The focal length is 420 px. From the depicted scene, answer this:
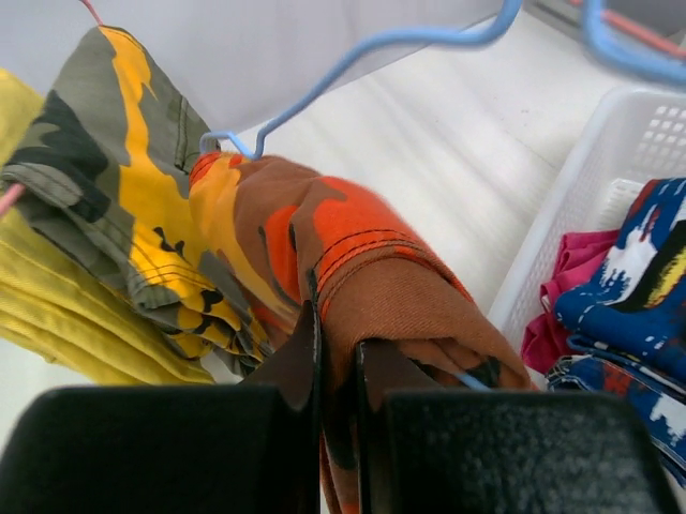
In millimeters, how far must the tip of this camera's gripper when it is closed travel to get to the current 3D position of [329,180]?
52

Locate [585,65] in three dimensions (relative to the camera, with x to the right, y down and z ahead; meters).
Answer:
(0.355, -0.289, 0.615)

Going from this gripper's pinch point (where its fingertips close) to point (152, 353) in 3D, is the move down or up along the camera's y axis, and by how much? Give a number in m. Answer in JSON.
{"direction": "down", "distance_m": 0.056}

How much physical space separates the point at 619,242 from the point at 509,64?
1.275 ft

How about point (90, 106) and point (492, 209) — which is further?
point (492, 209)

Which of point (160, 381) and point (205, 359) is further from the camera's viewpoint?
point (205, 359)

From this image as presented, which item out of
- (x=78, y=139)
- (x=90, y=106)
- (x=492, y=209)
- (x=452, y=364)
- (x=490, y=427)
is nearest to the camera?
(x=490, y=427)

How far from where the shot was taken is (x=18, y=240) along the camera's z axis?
25.7cm

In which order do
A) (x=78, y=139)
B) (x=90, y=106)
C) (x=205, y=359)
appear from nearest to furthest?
(x=78, y=139) → (x=90, y=106) → (x=205, y=359)

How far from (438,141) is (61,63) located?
0.505 metres

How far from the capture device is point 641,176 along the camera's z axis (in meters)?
0.472

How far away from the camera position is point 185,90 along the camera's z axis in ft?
2.040

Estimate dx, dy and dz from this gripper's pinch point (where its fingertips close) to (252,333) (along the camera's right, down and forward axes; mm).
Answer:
(-68, 37, 162)

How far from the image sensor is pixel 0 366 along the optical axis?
53.3 cm

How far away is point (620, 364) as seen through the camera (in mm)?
285

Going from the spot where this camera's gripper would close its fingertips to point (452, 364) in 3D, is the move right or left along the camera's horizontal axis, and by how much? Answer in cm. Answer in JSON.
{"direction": "right", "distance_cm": 3.0}

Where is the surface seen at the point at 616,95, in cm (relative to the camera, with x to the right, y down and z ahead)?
(27.8, -17.0, 42.7)

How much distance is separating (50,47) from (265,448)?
2.172 feet

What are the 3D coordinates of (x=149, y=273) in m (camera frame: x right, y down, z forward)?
(-0.111, 0.007, 0.234)

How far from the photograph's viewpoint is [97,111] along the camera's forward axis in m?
0.274

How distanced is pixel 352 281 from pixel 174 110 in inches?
13.40

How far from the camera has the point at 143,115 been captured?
327mm

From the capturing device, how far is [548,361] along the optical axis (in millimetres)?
361

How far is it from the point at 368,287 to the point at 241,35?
0.606 metres

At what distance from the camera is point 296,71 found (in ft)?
2.204

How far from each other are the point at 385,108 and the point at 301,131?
0.443 ft
